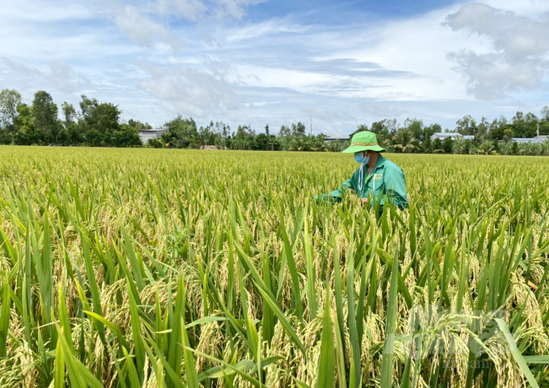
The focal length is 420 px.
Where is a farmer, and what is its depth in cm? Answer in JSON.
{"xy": [372, 175], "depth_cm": 378.1}
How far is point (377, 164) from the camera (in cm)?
376.2
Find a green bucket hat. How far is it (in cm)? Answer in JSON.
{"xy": [364, 143], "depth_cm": 359.6}
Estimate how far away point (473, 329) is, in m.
1.558
